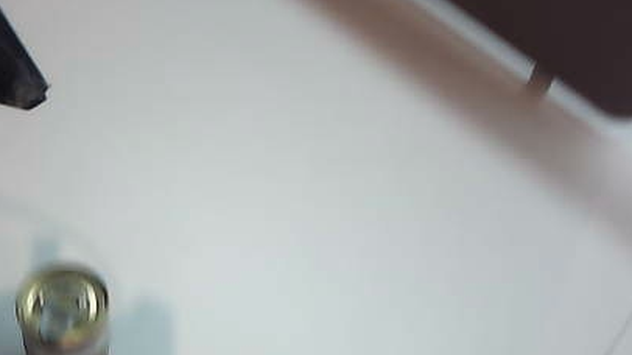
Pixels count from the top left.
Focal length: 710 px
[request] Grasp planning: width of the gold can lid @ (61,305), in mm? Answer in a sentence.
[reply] Width-wise, the gold can lid @ (61,305) comes in at 50 mm.
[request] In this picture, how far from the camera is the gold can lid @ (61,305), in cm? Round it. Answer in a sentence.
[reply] From where the picture was taken, the gold can lid @ (61,305) is about 40 cm away.
